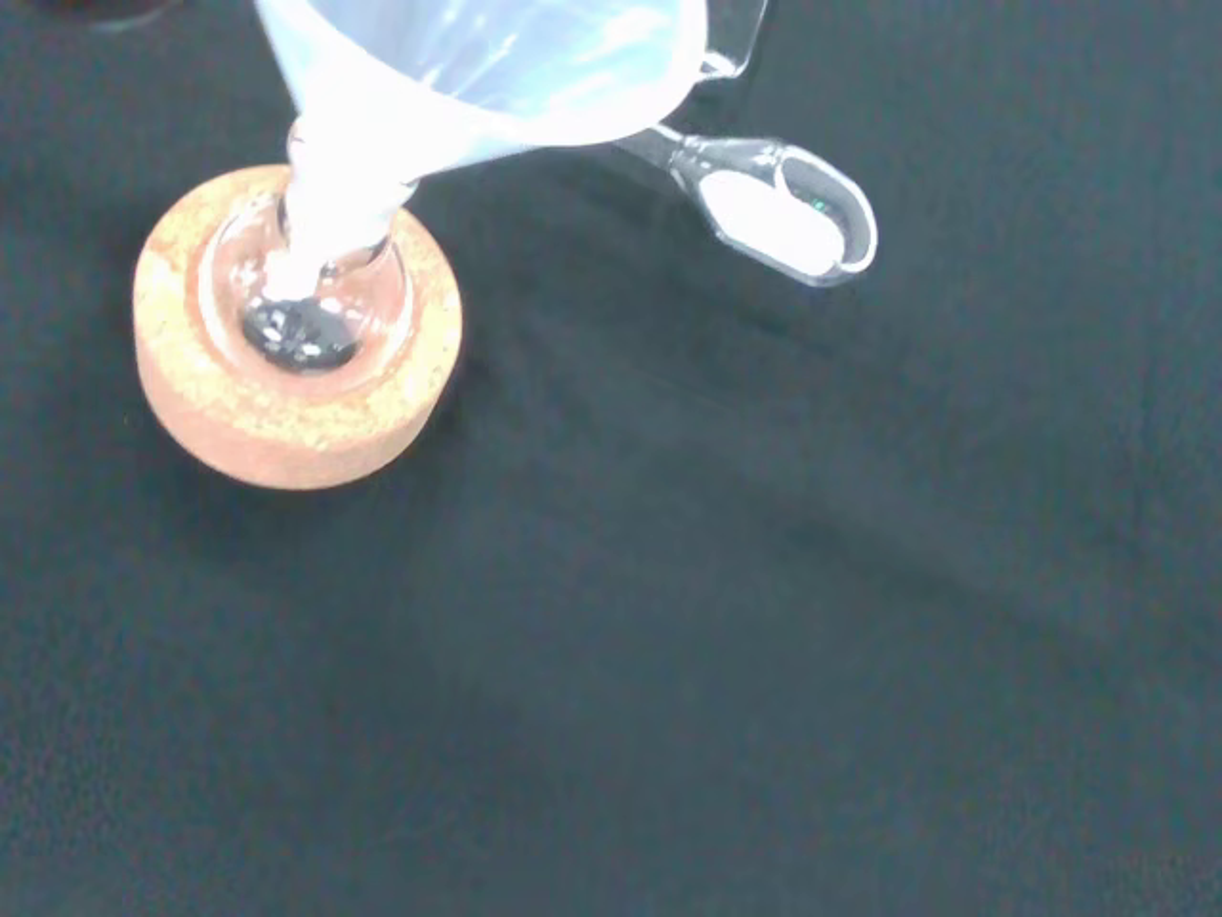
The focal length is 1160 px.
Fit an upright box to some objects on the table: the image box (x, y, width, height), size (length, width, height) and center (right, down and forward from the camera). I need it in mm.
1. cork ring stand: [134, 166, 328, 323], [76, 73, 30], [-81, -30, 300] mm
2. clear plastic scoop: [619, 124, 259, 163], [86, 31, 21], [46, -84, 374] mm

